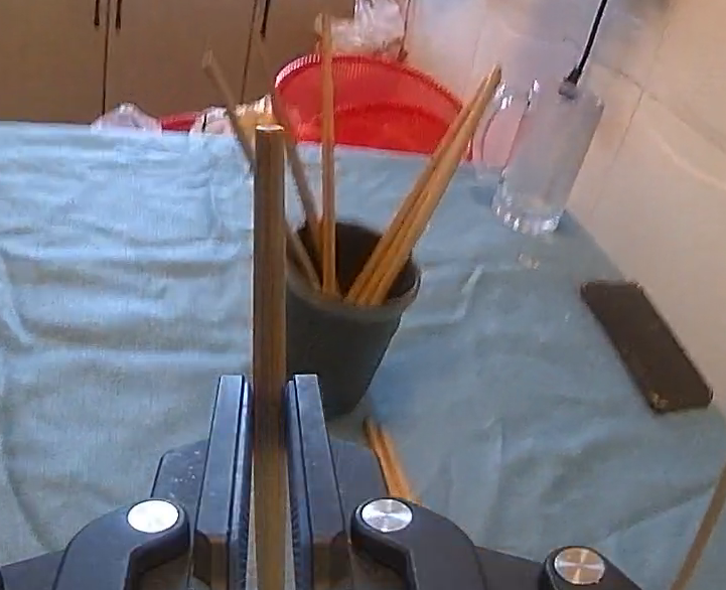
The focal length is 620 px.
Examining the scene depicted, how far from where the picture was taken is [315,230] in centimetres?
36.1

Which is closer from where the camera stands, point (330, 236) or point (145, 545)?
point (145, 545)

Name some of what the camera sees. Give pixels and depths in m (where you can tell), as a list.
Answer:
- glass mug (548, 158)
- red basket (367, 103): 1.091 m
- dark cup (348, 329): 0.334 m
- black phone (645, 344): 0.524 m

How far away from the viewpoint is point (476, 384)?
44.5 cm

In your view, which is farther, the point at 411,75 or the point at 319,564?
the point at 411,75

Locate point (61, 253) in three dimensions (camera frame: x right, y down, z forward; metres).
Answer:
(-0.227, -0.029, 0.430)

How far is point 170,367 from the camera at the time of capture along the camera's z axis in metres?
0.38

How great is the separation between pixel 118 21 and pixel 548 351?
130.7 centimetres

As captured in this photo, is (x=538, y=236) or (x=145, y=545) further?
(x=538, y=236)

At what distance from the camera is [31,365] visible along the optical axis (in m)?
0.34

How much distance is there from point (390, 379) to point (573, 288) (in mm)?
249

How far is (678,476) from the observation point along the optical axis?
0.42 m

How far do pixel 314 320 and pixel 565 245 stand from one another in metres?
0.40

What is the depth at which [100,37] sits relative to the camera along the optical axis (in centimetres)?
132.1

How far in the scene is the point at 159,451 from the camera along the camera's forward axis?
0.33 m

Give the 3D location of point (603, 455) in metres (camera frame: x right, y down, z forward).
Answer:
(0.177, 0.118, 0.419)

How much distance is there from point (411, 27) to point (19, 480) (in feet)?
4.32

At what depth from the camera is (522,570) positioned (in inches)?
3.05
